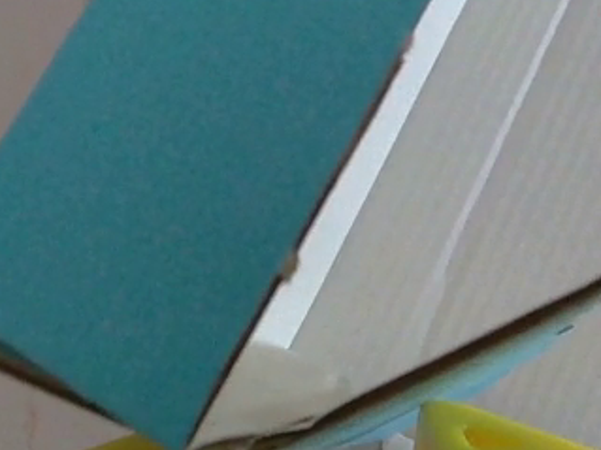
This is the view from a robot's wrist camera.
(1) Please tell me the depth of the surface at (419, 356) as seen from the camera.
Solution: ~176 millimetres.
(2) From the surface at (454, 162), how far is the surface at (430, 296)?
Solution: ~34 millimetres.
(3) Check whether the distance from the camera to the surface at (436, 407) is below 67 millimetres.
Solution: No.
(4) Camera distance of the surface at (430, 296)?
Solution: ~179 millimetres.
